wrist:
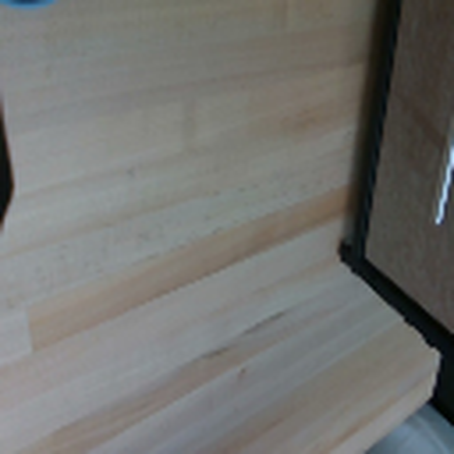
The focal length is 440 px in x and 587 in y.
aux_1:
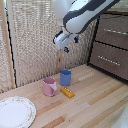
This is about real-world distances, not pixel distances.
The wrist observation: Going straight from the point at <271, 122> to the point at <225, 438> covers 30.7 centimeters.
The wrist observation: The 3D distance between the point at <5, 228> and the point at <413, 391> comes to 71.8 centimeters.
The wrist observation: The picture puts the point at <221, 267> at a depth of 48.2 centimeters.
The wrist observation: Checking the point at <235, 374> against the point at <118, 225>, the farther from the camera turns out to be the point at <235, 374>.
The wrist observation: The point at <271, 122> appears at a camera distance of 46.2 centimeters.
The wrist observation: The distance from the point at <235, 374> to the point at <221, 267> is 12.0 centimeters.
